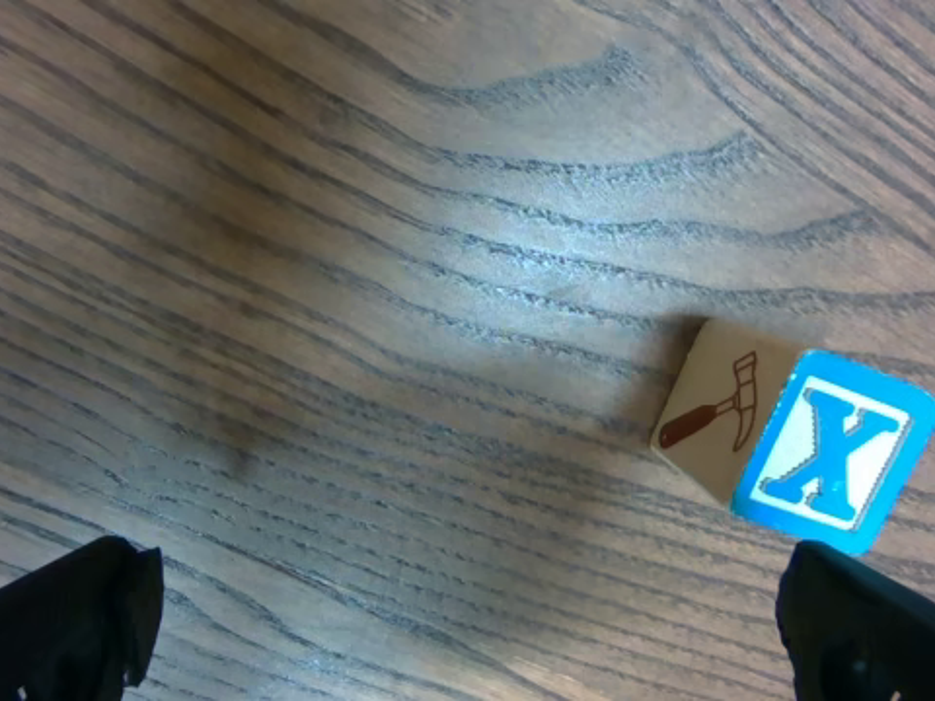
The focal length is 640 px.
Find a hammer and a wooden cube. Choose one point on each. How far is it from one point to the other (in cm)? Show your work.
Hammer: pixel (688, 425), depth ≈ 12.4 cm
Wooden cube: pixel (791, 429), depth ≈ 10.5 cm
Gap in the image plane ≈ 1.0 cm
Depth gap = 12.4 - 10.5 = 1.9 cm
Total distance = √(gap in the image plane² + depth gap²) = √(1.0² + 1.9²) = 2.1 cm
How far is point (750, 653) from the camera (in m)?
0.151
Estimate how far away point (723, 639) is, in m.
0.149
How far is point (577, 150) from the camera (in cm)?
12.1
